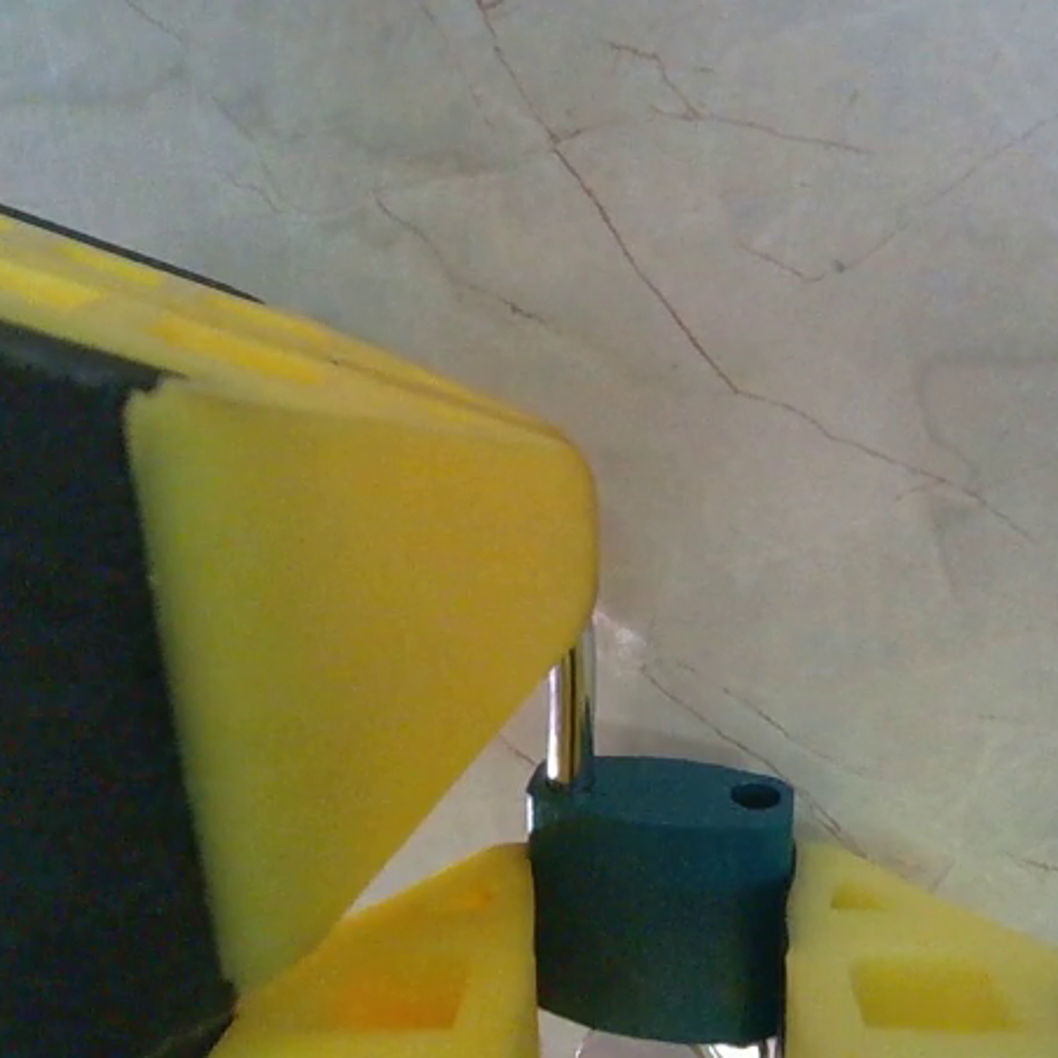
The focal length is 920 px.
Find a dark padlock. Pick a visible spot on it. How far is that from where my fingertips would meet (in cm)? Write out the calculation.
Where the fingertips would meet: pixel (657, 902), depth ≈ 9.3 cm
Dark padlock: pixel (665, 881), depth ≈ 8.1 cm
Forward = object depth - fingertip depth = 8.1 - 9.3 = -1.2 cm
Right of the fingertips ≈ 0.1 cm
Down from the fingertips ≈ -0.6 cm
Straight-line distance = √(forward² + right² + down²) = √((-1.2)² + 0.1² + (-0.6)²) = 1.3 cm
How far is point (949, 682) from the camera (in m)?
0.088
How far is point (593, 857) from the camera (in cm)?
8.2
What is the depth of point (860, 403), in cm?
8.6
